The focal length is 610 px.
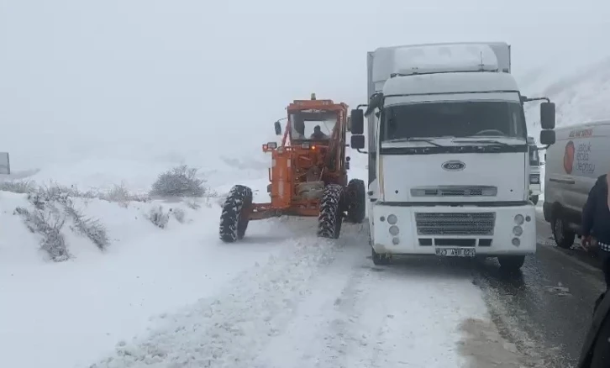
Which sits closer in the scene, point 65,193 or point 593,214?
point 593,214

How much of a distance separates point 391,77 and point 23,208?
656cm

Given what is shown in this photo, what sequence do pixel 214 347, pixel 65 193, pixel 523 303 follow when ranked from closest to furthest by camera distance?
1. pixel 214 347
2. pixel 523 303
3. pixel 65 193

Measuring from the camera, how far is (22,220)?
956 centimetres

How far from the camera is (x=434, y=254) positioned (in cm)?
909

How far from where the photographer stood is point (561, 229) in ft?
40.7

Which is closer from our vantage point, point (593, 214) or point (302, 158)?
point (593, 214)

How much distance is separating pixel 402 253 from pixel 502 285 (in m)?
1.52

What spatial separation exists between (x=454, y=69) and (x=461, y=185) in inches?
109

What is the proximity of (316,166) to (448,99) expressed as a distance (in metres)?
4.59

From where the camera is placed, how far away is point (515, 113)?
9422mm

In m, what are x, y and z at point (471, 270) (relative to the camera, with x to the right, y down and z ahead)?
(2.72, 1.42, 9.88)

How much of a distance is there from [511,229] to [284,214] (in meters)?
4.90

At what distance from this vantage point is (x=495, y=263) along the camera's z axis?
10.8 meters

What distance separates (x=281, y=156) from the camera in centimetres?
1230

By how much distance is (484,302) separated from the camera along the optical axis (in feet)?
25.0

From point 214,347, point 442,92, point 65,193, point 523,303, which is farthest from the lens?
point 65,193

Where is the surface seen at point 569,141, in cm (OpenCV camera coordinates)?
(547, -88, 1252)

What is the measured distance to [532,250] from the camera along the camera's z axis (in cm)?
895

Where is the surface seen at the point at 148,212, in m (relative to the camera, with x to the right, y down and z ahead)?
(-3.35, 0.62, 12.93)

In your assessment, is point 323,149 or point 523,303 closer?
point 523,303

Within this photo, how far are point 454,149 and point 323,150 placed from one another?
4.98 metres

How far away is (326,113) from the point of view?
14.1m
